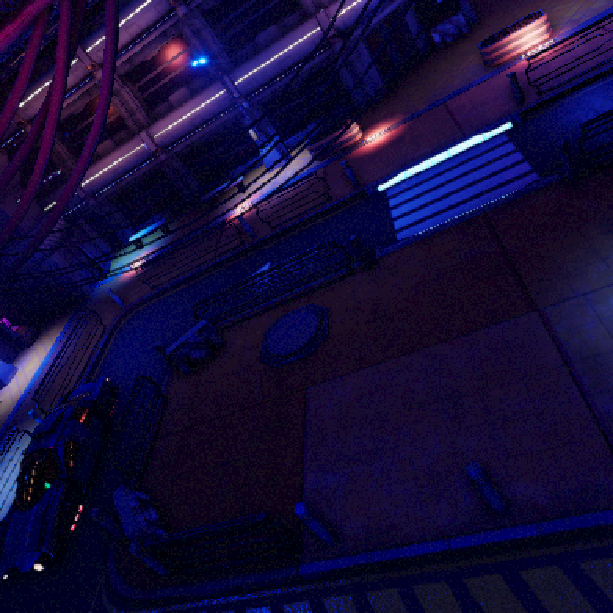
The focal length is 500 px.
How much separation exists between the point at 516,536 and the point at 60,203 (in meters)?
7.37

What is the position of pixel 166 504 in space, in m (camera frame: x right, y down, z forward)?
(-3.21, 4.39, 11.32)

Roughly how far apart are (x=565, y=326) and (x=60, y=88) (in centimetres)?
890

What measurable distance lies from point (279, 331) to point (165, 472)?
4.55 meters

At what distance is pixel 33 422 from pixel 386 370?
1378 centimetres

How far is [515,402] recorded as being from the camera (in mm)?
9002

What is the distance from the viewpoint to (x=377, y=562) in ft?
27.0

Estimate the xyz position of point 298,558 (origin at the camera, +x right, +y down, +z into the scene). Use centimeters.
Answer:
(-21, 422, 887)

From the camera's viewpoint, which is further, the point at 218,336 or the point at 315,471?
the point at 218,336

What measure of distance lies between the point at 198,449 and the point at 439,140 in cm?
1242

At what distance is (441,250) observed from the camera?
1285cm

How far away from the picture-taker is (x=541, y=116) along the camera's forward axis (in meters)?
15.2

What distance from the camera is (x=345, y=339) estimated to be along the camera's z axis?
12.3 metres

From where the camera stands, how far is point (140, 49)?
2162cm

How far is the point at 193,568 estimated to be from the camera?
9761mm

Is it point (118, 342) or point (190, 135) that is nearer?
point (118, 342)

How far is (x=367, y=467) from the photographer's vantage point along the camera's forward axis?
9474 mm

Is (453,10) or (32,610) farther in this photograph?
(453,10)

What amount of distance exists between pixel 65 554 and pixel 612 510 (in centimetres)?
1151

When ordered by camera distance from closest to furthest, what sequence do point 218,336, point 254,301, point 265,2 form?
point 218,336 → point 254,301 → point 265,2

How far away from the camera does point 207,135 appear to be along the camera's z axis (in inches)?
955

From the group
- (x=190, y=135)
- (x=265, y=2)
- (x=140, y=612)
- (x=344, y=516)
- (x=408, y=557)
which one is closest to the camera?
(x=408, y=557)

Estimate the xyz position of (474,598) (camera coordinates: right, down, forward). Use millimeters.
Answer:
(2193, 3909, 7470)
